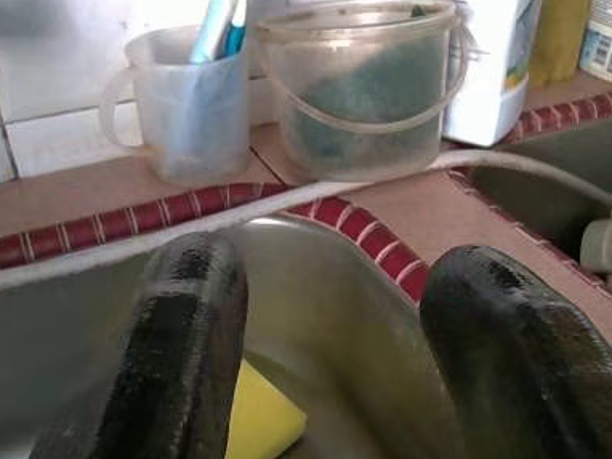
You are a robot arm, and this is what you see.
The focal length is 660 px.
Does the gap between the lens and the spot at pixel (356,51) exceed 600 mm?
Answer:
No.
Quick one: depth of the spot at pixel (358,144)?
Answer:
Approximately 36.5 cm.
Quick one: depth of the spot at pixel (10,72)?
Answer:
36.6 cm.
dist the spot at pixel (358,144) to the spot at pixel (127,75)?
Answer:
Approximately 15.2 cm.
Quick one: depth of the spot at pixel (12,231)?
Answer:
Its depth is about 35.2 cm.
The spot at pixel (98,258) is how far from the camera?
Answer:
The spot at pixel (98,258) sits about 34.1 cm away.
